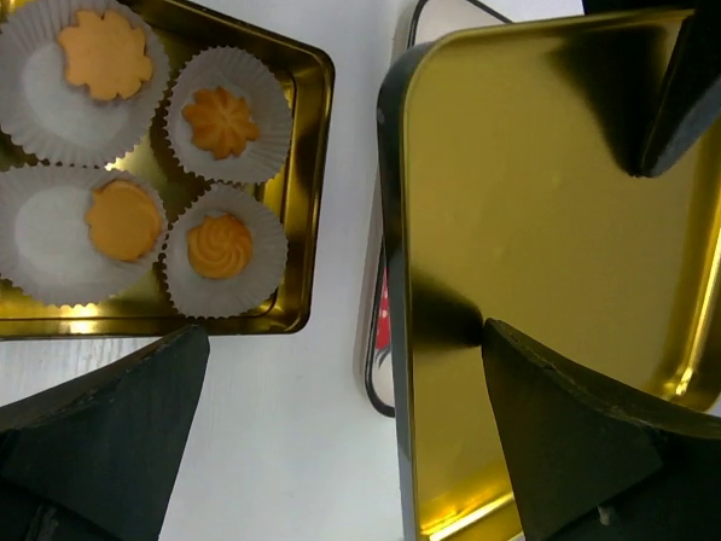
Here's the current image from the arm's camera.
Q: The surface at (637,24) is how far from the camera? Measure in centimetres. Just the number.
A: 13.1
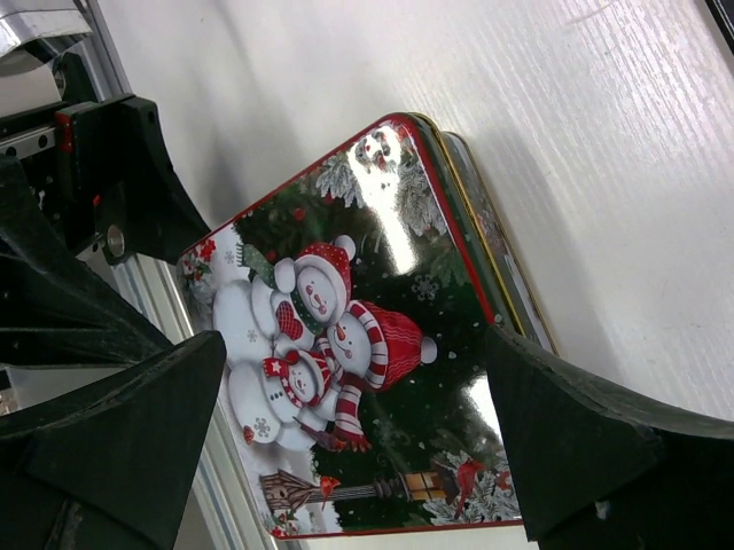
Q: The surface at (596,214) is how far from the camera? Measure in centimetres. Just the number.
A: 18.7
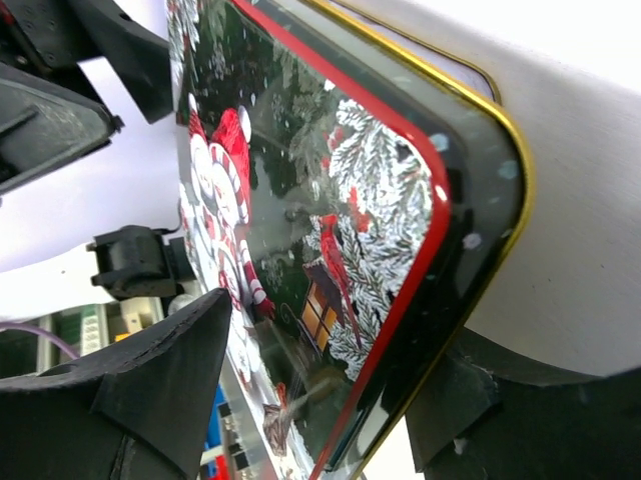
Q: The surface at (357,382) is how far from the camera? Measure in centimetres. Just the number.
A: 9.3
